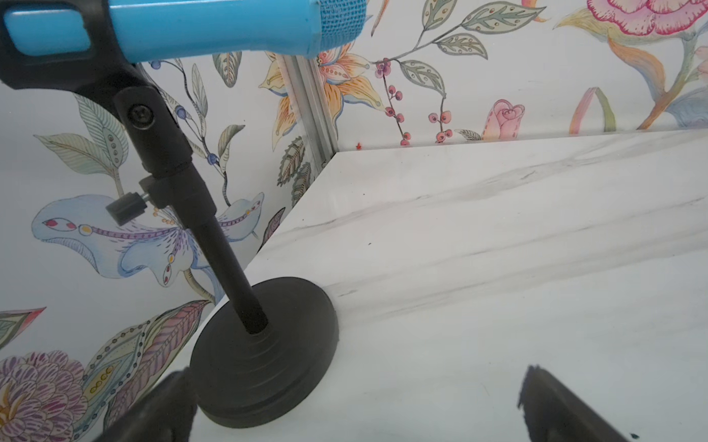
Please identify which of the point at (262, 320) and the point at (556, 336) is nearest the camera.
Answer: the point at (556, 336)
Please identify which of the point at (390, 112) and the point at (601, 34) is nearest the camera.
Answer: the point at (601, 34)
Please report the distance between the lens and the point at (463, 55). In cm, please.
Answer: 43.5 centimeters
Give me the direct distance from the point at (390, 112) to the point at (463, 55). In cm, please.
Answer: 12.8 centimeters
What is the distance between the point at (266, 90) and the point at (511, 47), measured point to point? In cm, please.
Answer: 32.3 centimeters
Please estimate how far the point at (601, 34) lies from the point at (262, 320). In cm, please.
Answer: 45.3 centimeters
